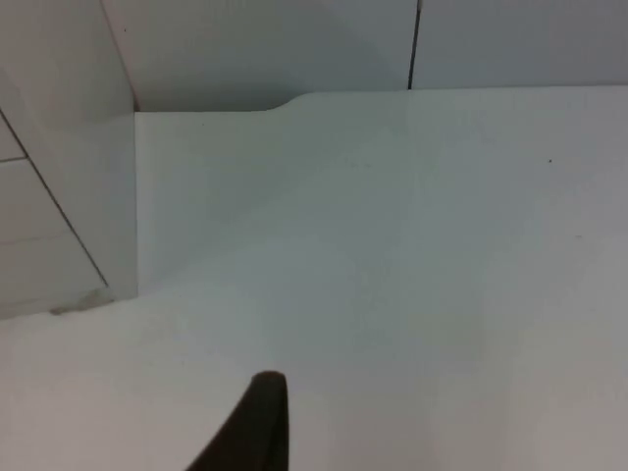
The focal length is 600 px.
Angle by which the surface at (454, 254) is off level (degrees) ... 0
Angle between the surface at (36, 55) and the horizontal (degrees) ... 90
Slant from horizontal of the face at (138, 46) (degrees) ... 88
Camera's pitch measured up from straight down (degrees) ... 38
